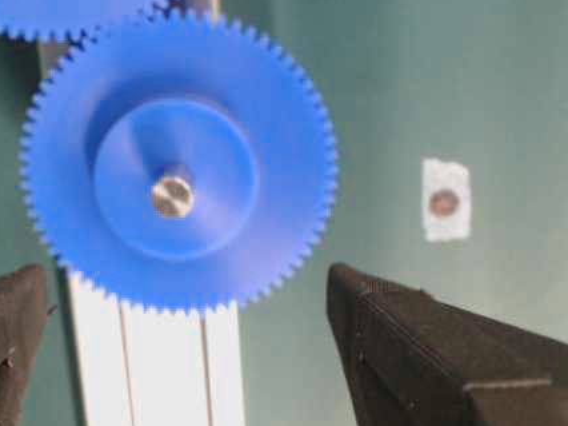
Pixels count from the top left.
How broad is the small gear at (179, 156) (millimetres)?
Looks like 99 millimeters.
